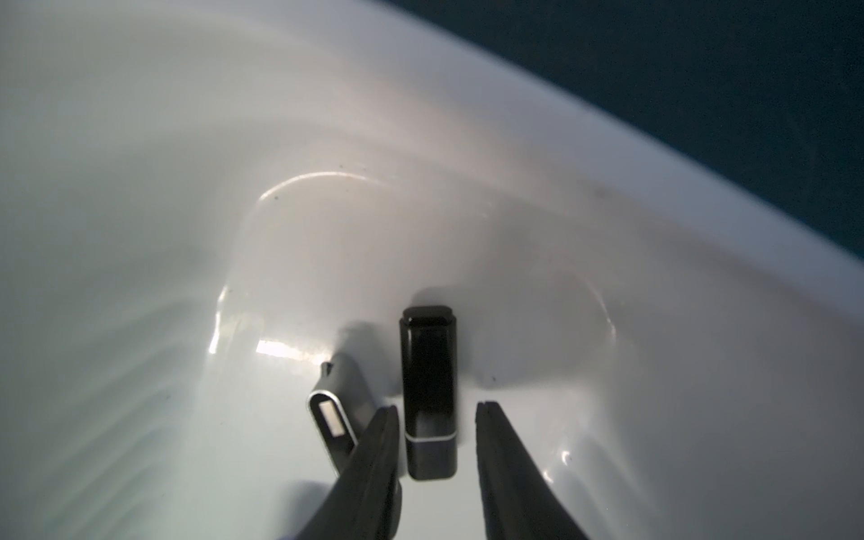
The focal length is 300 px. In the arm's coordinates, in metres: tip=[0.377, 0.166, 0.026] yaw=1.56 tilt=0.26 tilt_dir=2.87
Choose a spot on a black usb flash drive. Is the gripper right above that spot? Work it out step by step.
Black usb flash drive: at (429, 374)
Where the gripper would land: (432, 431)
Error right in the image: about -0.001 m
Error up in the image: about 0.021 m
Image right, in the arm's axes = (cos(yaw), sin(yaw)) = (cos(1.56), sin(1.56)) = (0.011, 1.000)
Image up, in the arm's axes = (-sin(yaw), cos(yaw)) = (-1.000, 0.011)
Move = error right * image right + error up * image up = -0.001 * (0.011, 1.000) + 0.021 * (-1.000, 0.011) = (-0.021, -0.001) m
Target = tip + move = (0.377, 0.166) + (-0.021, -0.001) = (0.356, 0.165) m
Length of the move = sqrt((-0.021)^2 + (-0.001)^2) = 0.021 m
Lined up (within 0.02 m)? 0.021 >= 0.02, so no
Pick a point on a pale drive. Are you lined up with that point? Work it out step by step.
Pale drive: at (334, 411)
Where the gripper would land: (432, 431)
Error right in the image: about -0.028 m
Error up in the image: about 0.013 m
Image right, in the arm's axes = (cos(yaw), sin(yaw)) = (cos(1.56), sin(1.56)) = (0.011, 1.000)
Image up, in the arm's axes = (-sin(yaw), cos(yaw)) = (-1.000, 0.011)
Move = error right * image right + error up * image up = -0.028 * (0.011, 1.000) + 0.013 * (-1.000, 0.011) = (-0.013, -0.028) m
Target = tip + move = (0.377, 0.166) + (-0.013, -0.028) = (0.364, 0.138) m
Length of the move = sqrt((-0.013)^2 + (-0.028)^2) = 0.031 m
Lined up (within 0.02 m)? 0.031 >= 0.02, so no
